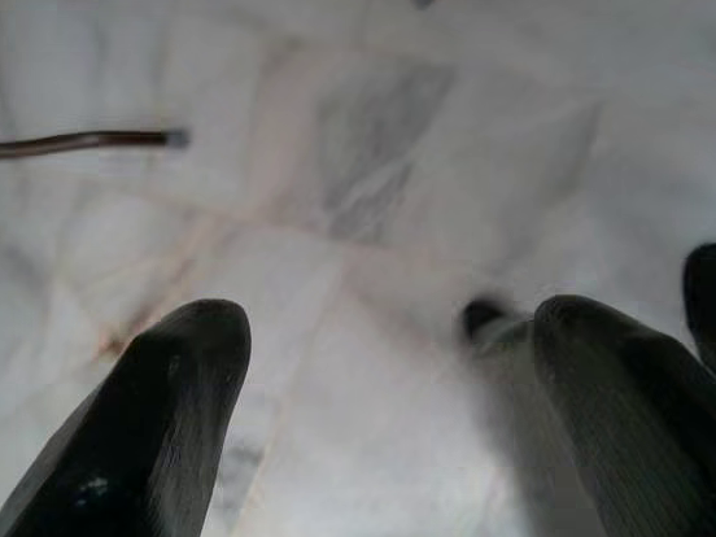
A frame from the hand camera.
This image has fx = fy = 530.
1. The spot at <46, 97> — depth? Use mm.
Approximately 813 millimeters.
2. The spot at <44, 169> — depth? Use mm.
Approximately 801 millimeters.
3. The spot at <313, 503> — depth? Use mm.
Approximately 648 millimeters.
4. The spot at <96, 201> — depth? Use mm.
Approximately 776 millimeters.
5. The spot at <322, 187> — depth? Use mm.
Approximately 678 millimeters.
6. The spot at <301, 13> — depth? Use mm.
Approximately 752 millimeters.
